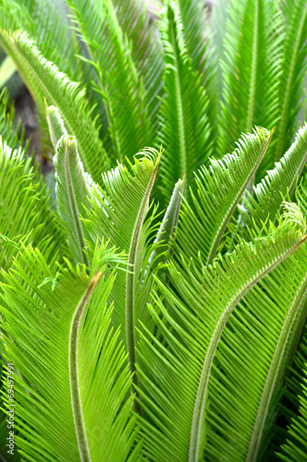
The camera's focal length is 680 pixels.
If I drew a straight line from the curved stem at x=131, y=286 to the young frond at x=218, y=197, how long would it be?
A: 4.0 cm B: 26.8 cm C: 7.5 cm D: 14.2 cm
D
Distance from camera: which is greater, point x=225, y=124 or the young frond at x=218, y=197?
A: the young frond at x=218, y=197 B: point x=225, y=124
B
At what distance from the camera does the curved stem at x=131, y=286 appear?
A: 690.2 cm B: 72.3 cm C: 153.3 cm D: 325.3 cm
B
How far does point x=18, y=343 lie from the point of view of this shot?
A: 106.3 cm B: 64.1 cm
B
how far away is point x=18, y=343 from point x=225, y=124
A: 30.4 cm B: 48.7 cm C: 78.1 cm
B
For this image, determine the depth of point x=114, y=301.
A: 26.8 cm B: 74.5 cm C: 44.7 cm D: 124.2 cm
B
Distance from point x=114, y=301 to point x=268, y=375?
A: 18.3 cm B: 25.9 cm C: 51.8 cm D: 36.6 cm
A
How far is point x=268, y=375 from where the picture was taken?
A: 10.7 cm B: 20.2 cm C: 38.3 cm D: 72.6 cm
D
